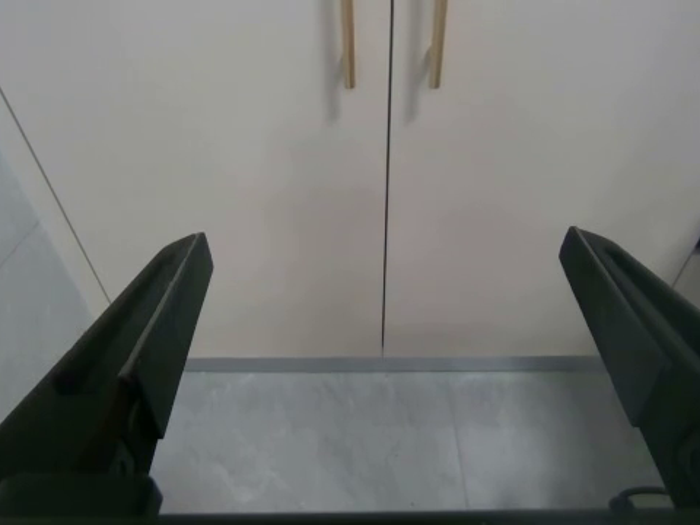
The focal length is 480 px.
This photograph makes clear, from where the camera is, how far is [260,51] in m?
0.436

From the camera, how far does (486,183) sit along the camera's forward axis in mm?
536

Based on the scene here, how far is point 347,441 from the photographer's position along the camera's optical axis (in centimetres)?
77.2

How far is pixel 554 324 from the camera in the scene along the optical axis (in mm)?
709

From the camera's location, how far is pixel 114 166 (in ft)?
1.707

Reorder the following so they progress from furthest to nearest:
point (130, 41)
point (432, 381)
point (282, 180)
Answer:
1. point (432, 381)
2. point (282, 180)
3. point (130, 41)

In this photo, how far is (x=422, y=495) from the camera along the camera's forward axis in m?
0.710

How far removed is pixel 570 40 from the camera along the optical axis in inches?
16.84

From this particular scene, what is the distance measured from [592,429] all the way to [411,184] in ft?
1.798

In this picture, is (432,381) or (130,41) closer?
(130,41)

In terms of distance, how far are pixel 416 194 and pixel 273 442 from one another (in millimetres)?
478

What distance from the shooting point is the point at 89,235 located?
0.589 meters

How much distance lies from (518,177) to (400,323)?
28.1 cm

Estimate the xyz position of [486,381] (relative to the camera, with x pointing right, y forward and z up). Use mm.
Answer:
(246, 854, -215)

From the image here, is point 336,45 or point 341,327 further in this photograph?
point 341,327

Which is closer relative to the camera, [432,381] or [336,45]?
[336,45]

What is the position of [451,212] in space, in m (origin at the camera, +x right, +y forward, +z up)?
(0.120, 0.565, 0.061)

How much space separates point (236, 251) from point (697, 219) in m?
0.574

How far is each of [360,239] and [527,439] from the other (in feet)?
1.495

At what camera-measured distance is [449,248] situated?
0.604m

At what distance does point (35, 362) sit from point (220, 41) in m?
0.448

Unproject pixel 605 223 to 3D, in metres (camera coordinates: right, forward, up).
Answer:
(0.313, 0.576, 0.048)

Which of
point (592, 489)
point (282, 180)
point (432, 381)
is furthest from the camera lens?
point (432, 381)
